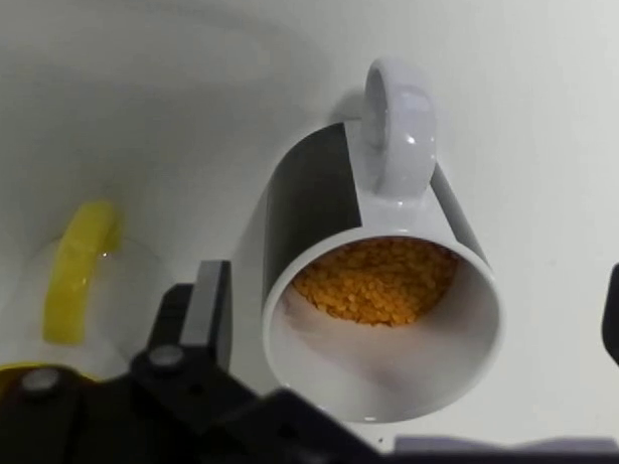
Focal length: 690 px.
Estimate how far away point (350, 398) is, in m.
0.268
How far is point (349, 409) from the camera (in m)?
0.263
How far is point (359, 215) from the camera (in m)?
0.234
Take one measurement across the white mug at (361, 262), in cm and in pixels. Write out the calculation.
Actual span ≈ 12.7 cm
Endpoints: (314, 131), (416, 416)
Span in pixels = sqrt((416 - 314)^2 + (416 - 131)^2) = 303 px
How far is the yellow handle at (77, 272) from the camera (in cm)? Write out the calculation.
Actual span ≈ 6.5 cm
Endpoints: (51, 342), (105, 201)
Span in pixels = sqrt((105 - 51)^2 + (342 - 201)^2) = 151 px
Distance = focal length * actual span / span in pixels = 690 * 6.5 / 151 = 29.7 cm
